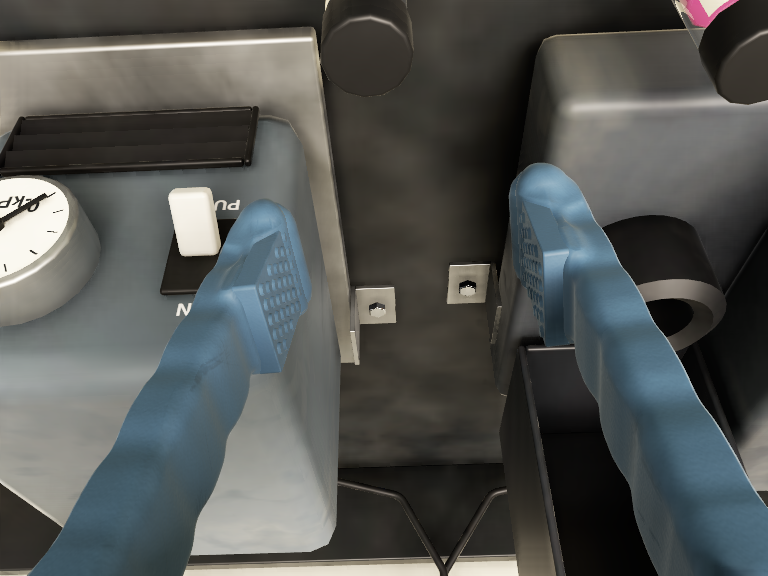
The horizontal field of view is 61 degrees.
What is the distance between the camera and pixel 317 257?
329mm

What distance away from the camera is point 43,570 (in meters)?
0.088

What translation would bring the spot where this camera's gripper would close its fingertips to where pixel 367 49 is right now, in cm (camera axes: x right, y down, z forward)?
(-1.1, -5.4, 0.6)

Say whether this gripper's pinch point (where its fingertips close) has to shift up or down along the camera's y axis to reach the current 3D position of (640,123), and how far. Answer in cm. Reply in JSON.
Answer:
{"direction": "up", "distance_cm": 4.8}

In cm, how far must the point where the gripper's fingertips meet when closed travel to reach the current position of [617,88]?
11.6

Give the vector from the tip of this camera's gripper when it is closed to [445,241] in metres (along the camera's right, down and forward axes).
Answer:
(0.030, -0.014, 0.205)

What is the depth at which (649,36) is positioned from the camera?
0.255 meters

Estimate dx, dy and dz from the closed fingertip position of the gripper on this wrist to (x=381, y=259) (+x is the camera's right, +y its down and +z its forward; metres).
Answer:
(-0.007, -0.004, 0.217)

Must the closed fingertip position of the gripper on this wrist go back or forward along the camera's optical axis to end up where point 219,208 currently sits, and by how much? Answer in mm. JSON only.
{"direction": "forward", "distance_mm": 73}

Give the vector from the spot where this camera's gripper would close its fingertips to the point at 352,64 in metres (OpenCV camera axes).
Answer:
(-0.015, -0.051, 0.009)

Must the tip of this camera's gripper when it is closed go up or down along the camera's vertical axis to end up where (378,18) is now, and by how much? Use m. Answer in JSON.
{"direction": "up", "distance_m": 0.060}

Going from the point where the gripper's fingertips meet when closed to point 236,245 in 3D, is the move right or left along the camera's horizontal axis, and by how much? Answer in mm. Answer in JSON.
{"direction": "left", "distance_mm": 43}

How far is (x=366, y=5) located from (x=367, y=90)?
24 mm

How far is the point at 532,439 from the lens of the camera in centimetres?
31.1

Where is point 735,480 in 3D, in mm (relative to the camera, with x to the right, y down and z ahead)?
(45, 25, 83)

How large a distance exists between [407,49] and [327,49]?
2.2 cm

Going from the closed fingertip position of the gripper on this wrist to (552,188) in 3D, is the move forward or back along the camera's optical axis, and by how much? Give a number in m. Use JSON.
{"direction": "back", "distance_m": 0.021}

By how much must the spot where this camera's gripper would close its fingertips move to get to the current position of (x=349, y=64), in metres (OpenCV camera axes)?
(-0.016, -0.051, 0.009)

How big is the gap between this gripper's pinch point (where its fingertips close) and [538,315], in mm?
45
